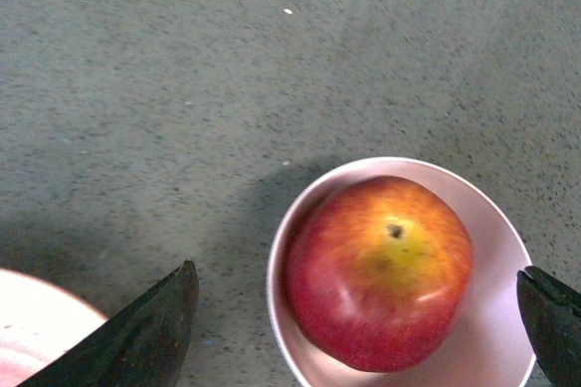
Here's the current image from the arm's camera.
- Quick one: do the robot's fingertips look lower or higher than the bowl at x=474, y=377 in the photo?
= Higher
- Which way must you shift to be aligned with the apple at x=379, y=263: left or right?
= right
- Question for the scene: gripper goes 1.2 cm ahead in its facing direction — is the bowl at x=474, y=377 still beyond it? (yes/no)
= Yes
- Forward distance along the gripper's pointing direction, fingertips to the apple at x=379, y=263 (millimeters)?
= 33
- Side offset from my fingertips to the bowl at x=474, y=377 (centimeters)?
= right 5.5
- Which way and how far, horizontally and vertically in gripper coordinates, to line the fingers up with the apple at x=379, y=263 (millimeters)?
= right 13, down 22
